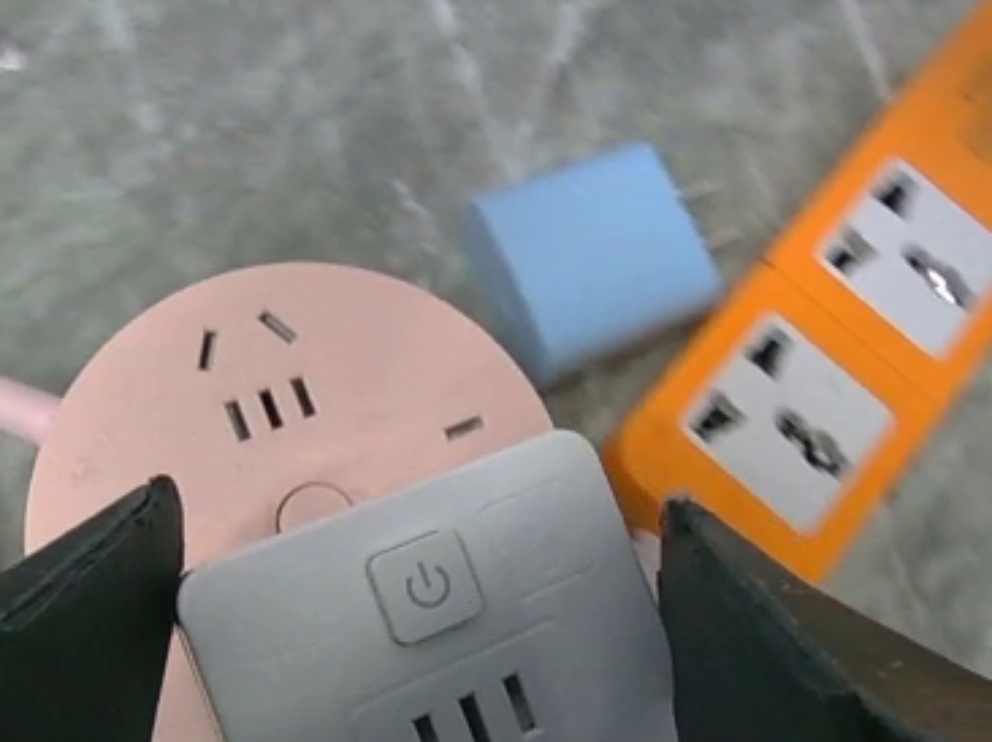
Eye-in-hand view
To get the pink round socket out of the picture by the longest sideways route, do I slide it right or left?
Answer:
right
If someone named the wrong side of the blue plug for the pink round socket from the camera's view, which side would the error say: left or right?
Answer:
right
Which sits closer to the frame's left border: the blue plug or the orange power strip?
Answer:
the blue plug
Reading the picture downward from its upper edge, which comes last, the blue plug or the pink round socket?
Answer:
the pink round socket
